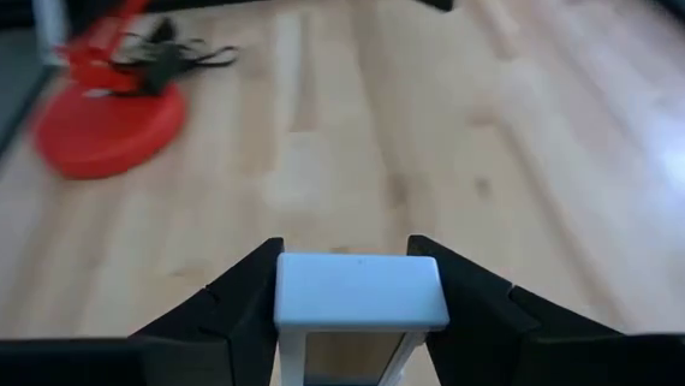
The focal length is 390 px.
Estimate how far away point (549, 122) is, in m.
0.354
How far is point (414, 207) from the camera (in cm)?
31.1
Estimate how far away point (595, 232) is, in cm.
28.5
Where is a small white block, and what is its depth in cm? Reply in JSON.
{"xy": [355, 294], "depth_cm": 8.7}
